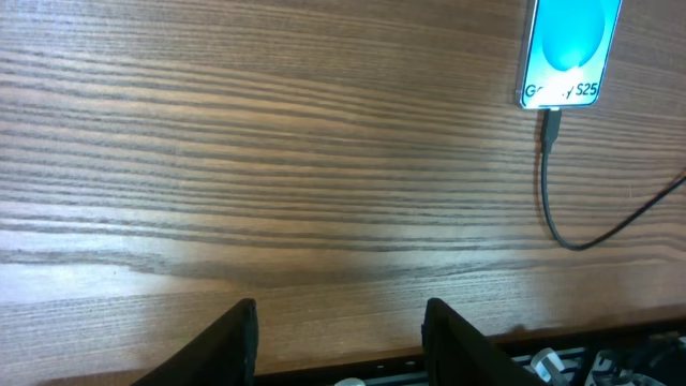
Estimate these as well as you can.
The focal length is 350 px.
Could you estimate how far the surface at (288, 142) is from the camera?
22.4 cm

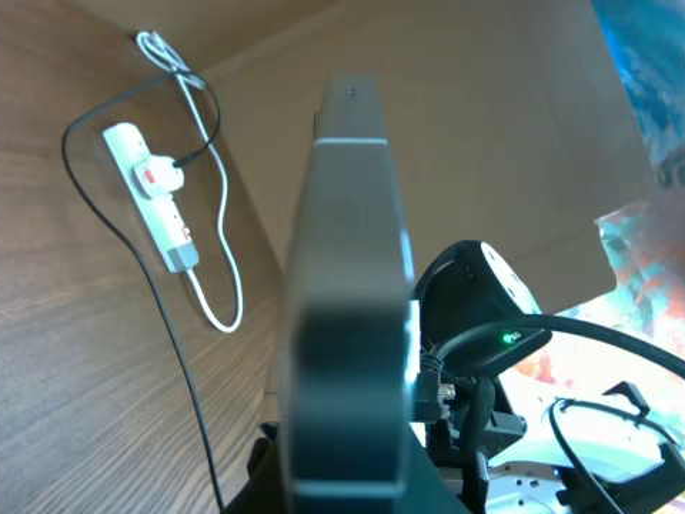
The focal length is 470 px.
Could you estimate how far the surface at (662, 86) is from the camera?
222.0 cm

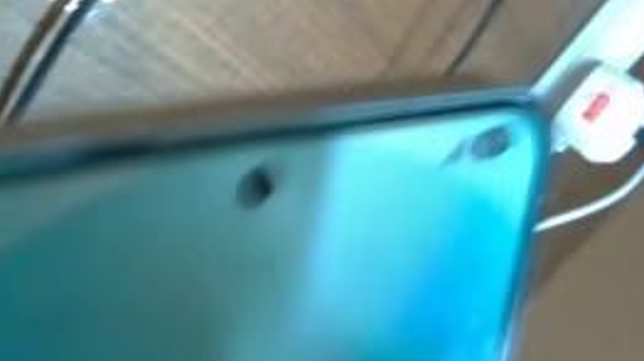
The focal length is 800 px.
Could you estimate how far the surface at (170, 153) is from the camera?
6.9 cm

